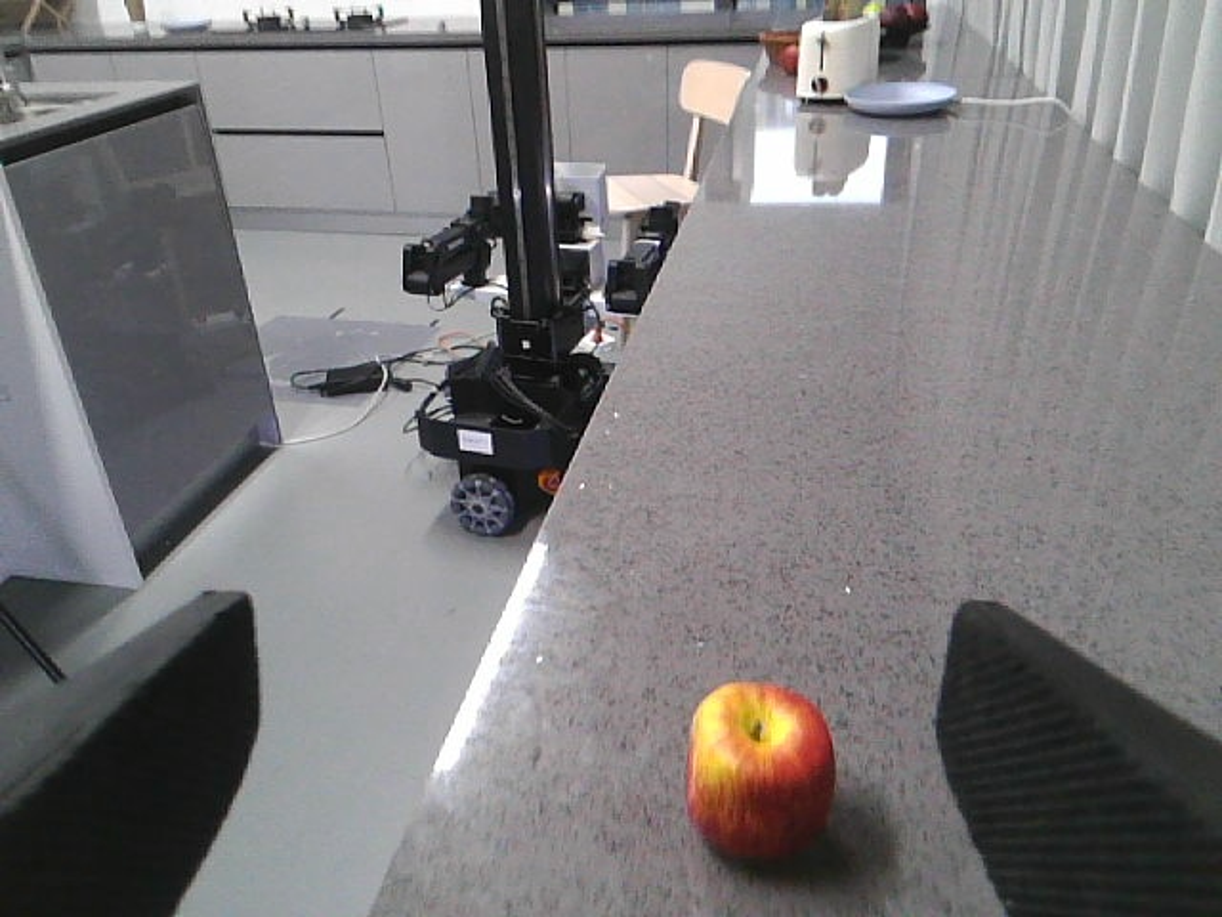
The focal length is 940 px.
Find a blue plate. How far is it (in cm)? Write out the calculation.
Pixel: (898, 96)
Opposite edges: (844, 102), (957, 97)
Size in pixels = √((957 − 844)² + (102 − 97)²) = 113 px
True size ≈ 22.6 cm
Distance = focal length × true size ÷ size in pixels = 940 × 22.6 ÷ 113 = 188.0 cm
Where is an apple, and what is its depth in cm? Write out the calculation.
Pixel: (760, 770)
Opposite edges: (686, 771), (835, 771)
Size in pixels = 835 − 686 = 149 px
True size ≈ 6.5 cm
Distance = focal length × true size ÷ size in pixels = 940 × 6.5 ÷ 149 = 41.0 cm
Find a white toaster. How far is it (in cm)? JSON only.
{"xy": [835, 52], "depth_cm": 205.1}
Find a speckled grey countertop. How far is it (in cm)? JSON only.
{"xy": [860, 381], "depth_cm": 87.8}
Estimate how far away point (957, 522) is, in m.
0.671
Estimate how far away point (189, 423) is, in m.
2.243
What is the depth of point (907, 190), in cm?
146.3
